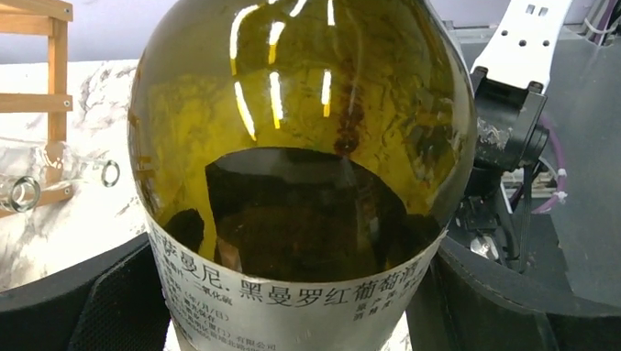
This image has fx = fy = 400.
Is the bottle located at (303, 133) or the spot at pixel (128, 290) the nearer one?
the bottle located at (303, 133)

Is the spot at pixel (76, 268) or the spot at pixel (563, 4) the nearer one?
the spot at pixel (76, 268)

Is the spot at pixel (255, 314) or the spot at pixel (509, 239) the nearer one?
the spot at pixel (255, 314)

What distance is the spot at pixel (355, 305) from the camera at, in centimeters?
8.0 centimetres

